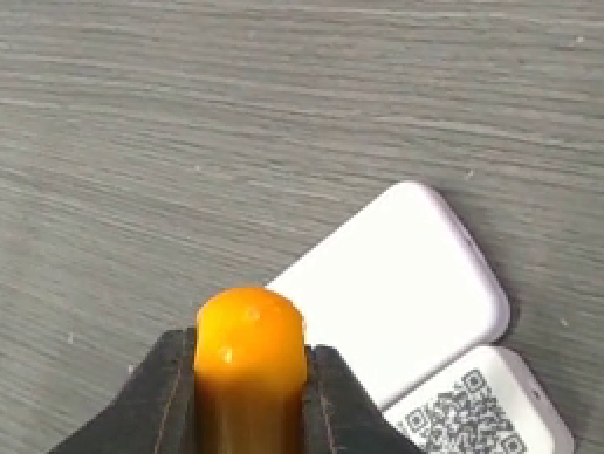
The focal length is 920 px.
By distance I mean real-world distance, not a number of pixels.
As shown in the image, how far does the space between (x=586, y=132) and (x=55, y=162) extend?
0.709 feet

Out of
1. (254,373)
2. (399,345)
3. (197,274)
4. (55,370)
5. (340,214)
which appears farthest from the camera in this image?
(55,370)

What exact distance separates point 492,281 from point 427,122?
0.196 ft

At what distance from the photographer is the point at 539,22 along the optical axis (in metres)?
0.275

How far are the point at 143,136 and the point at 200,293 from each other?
70 millimetres

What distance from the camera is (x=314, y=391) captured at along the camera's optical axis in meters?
0.116

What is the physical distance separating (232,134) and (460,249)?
0.351 feet

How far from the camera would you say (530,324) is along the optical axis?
260 millimetres

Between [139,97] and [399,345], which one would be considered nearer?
[399,345]

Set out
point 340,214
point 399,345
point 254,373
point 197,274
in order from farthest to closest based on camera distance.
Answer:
point 197,274 → point 340,214 → point 399,345 → point 254,373

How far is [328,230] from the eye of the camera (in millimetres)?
301

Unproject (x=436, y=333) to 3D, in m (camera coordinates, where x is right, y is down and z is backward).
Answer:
(0.037, 0.029, -0.253)

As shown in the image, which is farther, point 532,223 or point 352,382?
point 532,223

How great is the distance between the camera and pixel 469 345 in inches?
9.80

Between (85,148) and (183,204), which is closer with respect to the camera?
(183,204)

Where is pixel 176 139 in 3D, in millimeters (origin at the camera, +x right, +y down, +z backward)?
(-47, -33, -344)

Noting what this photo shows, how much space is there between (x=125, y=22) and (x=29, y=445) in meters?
0.174

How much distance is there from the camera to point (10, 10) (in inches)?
16.23

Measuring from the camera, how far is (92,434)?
0.099 meters

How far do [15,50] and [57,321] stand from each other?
12.8cm

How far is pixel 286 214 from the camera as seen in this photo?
0.311m

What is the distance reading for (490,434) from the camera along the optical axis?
23.9cm

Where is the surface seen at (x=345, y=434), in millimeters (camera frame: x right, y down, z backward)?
(5, 23, -101)
